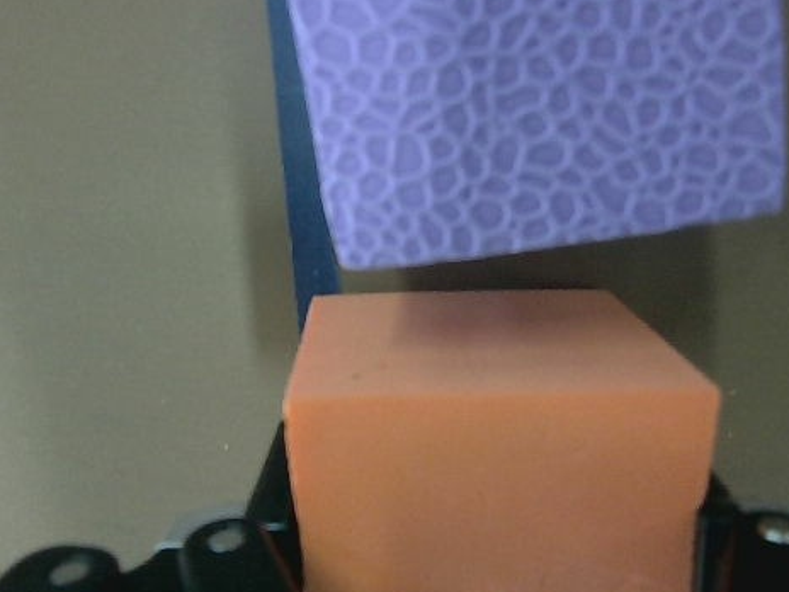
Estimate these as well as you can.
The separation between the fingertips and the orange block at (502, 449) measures 0.046 meters.
